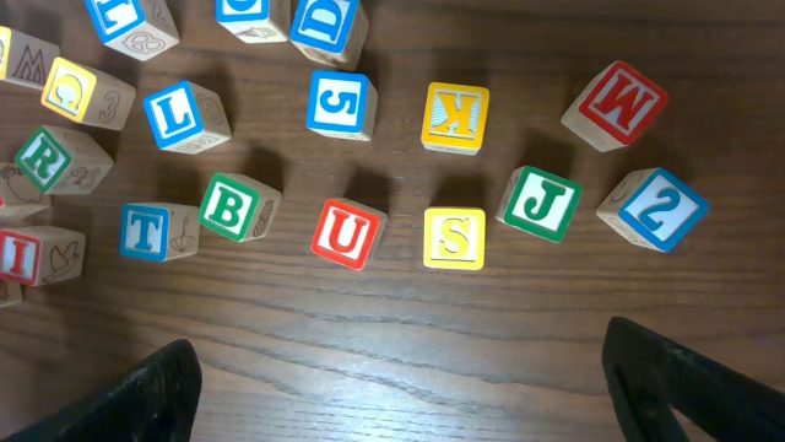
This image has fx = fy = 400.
how far left right up down to get on the yellow-topped end cube seen at column 69, row 87
[a] right: 18 cm / up: 5 cm
[b] right: 18 cm / down: 5 cm
[c] left: 18 cm / up: 5 cm
[d] left: 18 cm / down: 5 cm
[c] left: 18 cm / up: 5 cm

Distance from the jaw tips to the yellow-topped end cube seen at column 69, row 87 along the approach axis?
[a] 28 cm
[b] 16 cm
[b] 16 cm

Robot, is the green-topped cube seen at column 537, row 206 under 5 cm from your finger tips?
[a] No
[b] Yes
[a] No

Are my fingertips within 6 cm of the yellow cube seen at column 454, row 246?
[a] No
[b] Yes
[a] No

